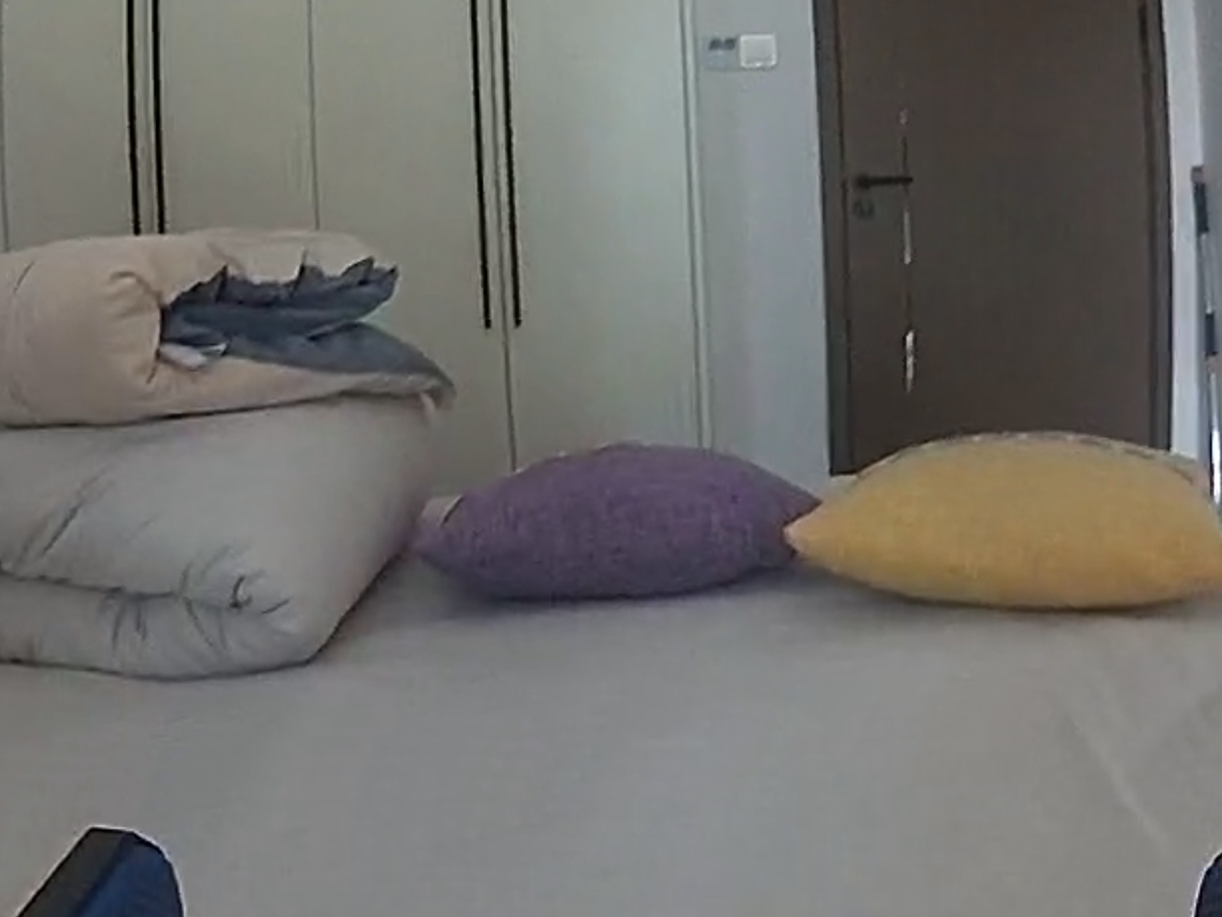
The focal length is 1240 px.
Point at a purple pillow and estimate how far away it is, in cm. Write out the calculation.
Location: (615, 518)
Edge pixels: (611, 445), (620, 601)
Apparent size = sqrt((620 - 611)^2 + (601 - 445)^2) = 156 px
Actual size ≈ 17.0 cm
Distance from the camera = focal length * actual size / apparent size = 1240 * 17.0 / 156 = 135.1 cm
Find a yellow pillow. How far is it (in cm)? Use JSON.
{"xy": [1027, 528], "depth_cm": 116.7}
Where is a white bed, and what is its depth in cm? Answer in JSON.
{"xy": [524, 902], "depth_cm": 74.6}
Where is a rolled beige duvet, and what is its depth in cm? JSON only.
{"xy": [108, 458], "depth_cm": 105.2}
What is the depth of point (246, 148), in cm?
233.3
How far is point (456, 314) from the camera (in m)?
2.411
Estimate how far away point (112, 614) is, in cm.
107.8
